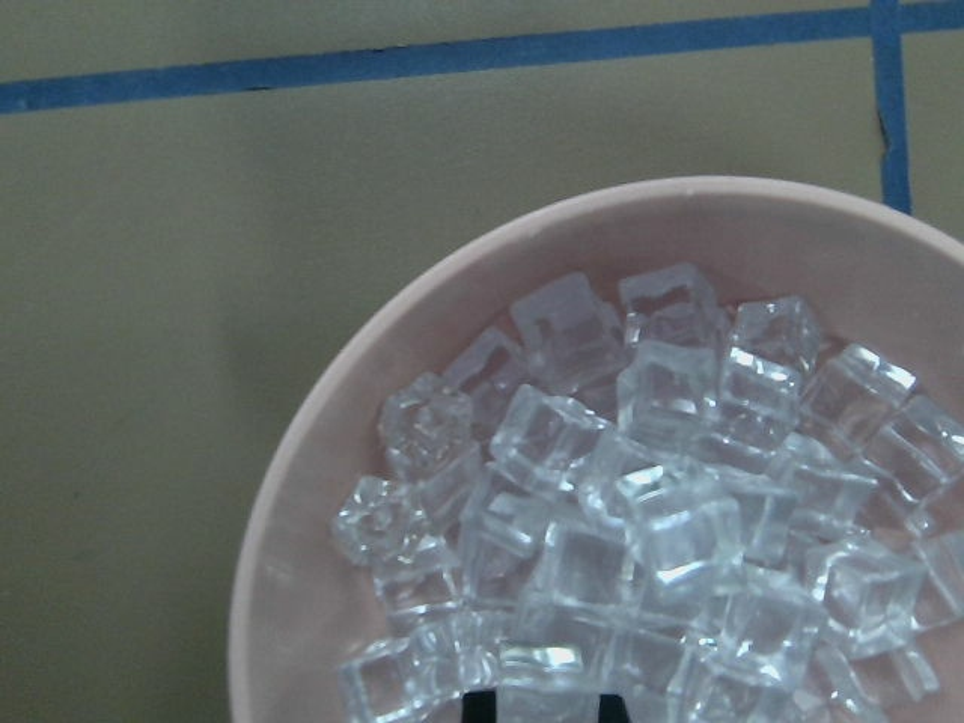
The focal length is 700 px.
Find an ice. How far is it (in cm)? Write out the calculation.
Pixel: (570, 332)
Endpoints: (527, 356), (615, 312)
Span in pixels = √((615 - 527)² + (356 - 312)²) = 98 px
Actual span ≈ 2.7 cm
Depth = focal length × actual span / span in pixels = 700 × 2.7 / 98 = 19.3 cm
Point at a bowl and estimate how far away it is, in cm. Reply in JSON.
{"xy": [881, 277], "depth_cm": 16.1}
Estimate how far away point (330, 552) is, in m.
0.18
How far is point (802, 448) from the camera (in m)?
0.19
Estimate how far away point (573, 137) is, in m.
0.23
